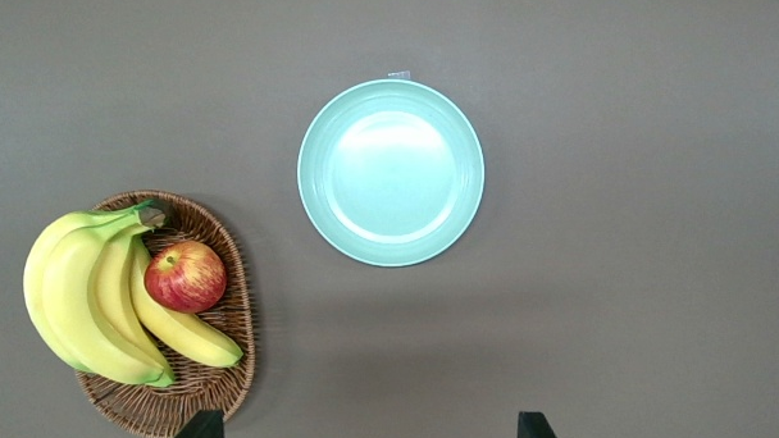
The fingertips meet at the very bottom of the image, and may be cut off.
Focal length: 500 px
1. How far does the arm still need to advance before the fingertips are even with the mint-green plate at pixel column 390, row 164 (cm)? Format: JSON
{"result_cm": 39.0}
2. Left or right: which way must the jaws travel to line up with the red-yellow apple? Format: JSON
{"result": "left"}
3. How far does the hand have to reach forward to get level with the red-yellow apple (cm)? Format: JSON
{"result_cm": 33.2}
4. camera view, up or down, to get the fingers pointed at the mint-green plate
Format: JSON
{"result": "up"}
